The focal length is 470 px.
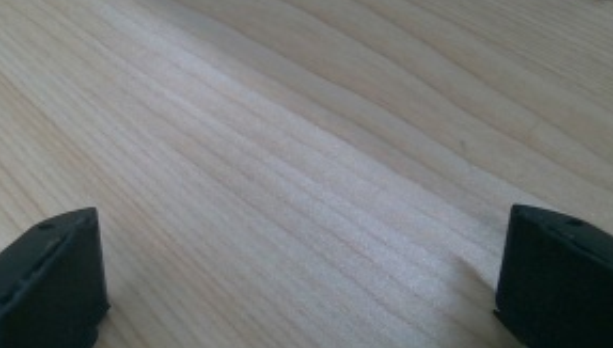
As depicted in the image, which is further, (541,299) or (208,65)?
(208,65)

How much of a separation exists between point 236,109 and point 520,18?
9.2 centimetres

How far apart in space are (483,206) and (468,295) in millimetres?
23

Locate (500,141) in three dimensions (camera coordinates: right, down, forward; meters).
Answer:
(0.049, -0.008, 0.125)

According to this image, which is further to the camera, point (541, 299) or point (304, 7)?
point (304, 7)

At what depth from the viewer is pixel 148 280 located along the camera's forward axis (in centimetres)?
9.7

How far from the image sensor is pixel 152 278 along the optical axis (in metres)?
0.10

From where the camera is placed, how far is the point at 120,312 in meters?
0.09

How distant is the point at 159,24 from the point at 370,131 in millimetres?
71

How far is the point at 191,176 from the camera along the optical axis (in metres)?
0.11

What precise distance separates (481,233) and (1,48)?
140 mm

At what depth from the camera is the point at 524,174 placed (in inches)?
4.73

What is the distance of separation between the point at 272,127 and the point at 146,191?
3.6cm

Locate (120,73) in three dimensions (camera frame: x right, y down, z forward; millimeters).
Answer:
(-52, -28, 127)

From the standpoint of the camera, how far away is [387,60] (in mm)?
136

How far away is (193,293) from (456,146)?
0.07 metres

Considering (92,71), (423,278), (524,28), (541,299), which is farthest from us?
(524,28)

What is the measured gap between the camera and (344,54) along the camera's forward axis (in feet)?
0.45

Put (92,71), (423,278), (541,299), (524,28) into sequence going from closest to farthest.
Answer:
1. (541,299)
2. (423,278)
3. (92,71)
4. (524,28)

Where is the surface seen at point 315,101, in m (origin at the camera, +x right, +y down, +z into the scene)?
(0.002, -0.019, 0.127)

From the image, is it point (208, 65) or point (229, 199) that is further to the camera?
point (208, 65)

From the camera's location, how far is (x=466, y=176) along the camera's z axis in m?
0.12

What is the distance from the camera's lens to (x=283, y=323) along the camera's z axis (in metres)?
0.10
